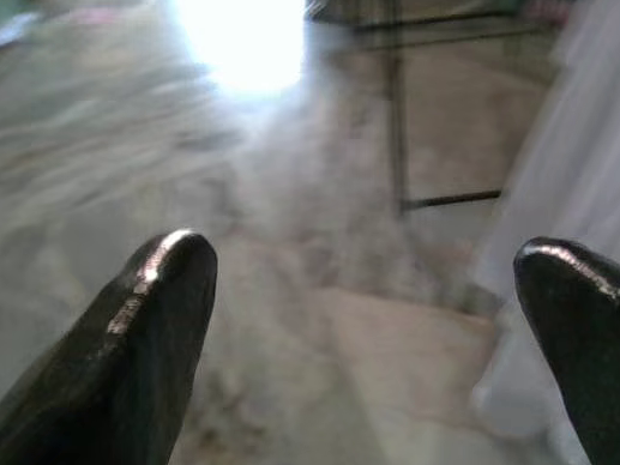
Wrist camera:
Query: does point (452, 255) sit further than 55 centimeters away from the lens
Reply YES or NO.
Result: YES.
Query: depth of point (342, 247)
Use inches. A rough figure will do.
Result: Approx. 41 inches.
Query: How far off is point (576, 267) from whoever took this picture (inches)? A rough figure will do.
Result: Approx. 3 inches.
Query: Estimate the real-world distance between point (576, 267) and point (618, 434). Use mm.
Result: Approx. 26 millimeters.
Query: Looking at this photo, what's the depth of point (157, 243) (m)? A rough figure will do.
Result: Approx. 0.09 meters.
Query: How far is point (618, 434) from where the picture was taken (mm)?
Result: Approx. 69 millimeters.
